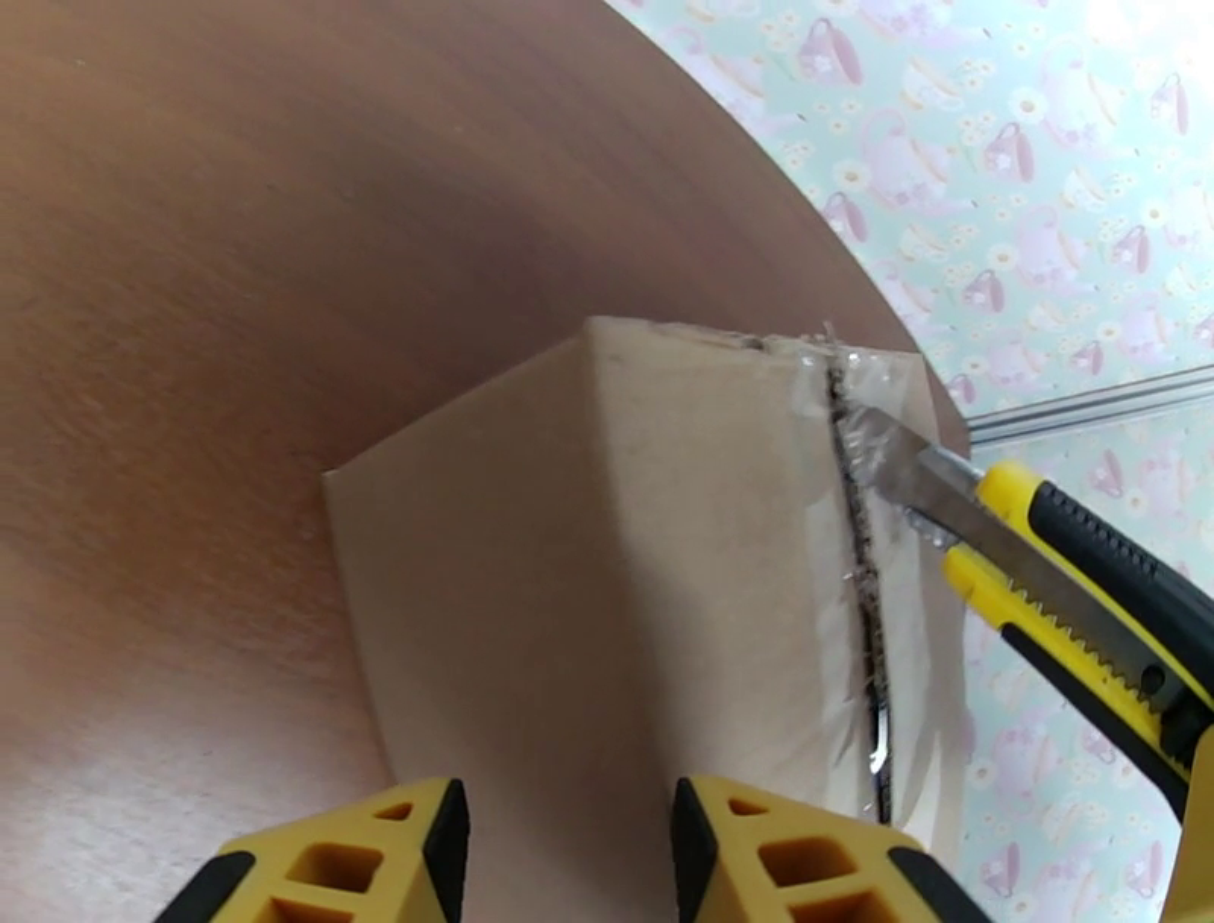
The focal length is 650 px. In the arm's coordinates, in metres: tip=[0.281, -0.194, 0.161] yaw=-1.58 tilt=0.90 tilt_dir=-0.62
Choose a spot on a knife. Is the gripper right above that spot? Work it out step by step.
Knife: pixel (1049, 570)
Going straight down, the gripper lands at: (335, 686)
Error right in the picture ≈ 0.063 m
Error up in the picture ≈ 0.032 m
Picture right, in the arm's axes = (cos(yaw), sin(yaw)) = (cos(-1.58), sin(-1.58)) = (-0.009, -1.000)
Picture up, in the arm's axes = (-sin(yaw), cos(yaw)) = (1.000, -0.009)
Move = error right × picture right + error up × picture up = 0.063 × (-0.009, -1.000) + 0.032 × (1.000, -0.009) = (0.031, -0.063) m
New position = tip + move = (0.281, -0.194) + (0.031, -0.063) = (0.312, -0.257) m
Distance to move = √(0.031² + (-0.063)²) = 0.070 m
Lined up (within 0.02 m)? 0.070 ≥ 0.02, so no
